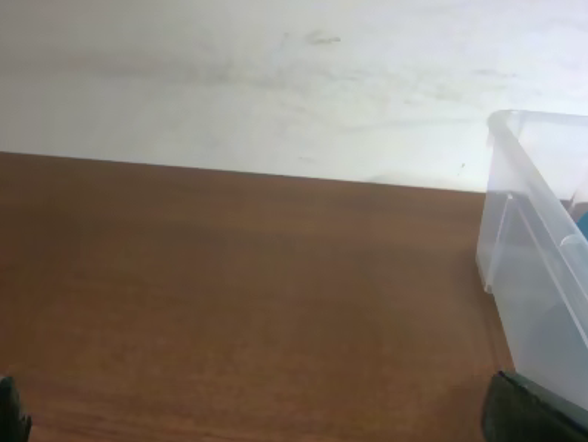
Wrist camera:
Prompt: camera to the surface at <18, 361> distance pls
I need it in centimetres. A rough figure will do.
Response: Approximately 32cm.

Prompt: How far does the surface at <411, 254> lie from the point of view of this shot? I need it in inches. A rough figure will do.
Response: The depth is 19in.

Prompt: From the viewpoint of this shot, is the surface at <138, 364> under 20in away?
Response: yes

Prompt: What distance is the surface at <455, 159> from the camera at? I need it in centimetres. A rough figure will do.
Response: 61cm or so.

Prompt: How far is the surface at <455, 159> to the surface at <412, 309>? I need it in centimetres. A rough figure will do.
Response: Straight line: 27cm.

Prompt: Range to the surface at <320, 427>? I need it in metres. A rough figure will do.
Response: That's 0.30m.

